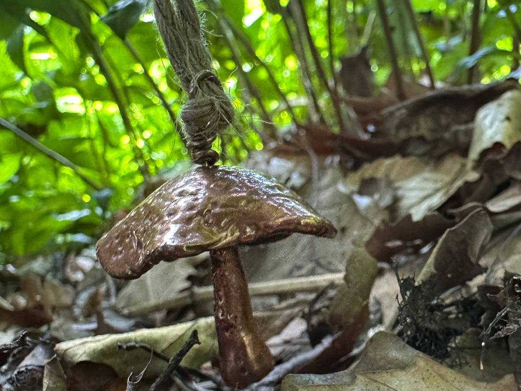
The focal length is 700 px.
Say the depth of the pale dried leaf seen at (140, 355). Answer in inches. 5.6in
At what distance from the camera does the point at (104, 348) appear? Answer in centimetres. 13.8cm
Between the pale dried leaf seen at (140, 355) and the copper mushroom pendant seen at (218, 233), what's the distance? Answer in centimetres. 3.7cm
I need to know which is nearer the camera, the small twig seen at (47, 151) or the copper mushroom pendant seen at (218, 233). the copper mushroom pendant
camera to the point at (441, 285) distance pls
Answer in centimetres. 14.4cm
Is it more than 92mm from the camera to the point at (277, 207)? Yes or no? yes
